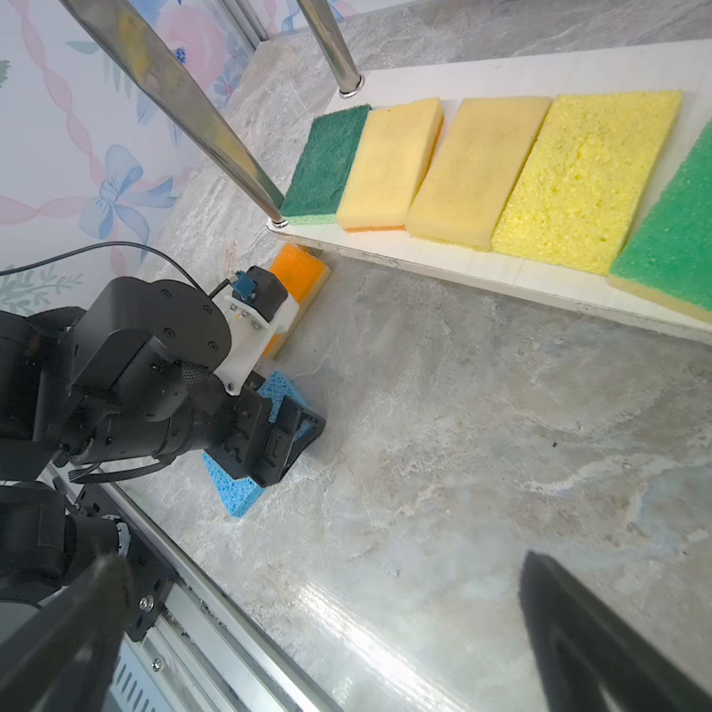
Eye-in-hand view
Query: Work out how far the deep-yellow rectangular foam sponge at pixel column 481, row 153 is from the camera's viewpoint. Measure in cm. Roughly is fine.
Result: 32 cm from the camera.
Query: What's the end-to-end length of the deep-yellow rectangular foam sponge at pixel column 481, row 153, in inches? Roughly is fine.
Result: I'd say 5 in.
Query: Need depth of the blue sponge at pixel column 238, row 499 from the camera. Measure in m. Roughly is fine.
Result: It's roughly 0.40 m from the lens.
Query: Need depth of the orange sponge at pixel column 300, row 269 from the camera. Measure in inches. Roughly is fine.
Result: About 18 in.
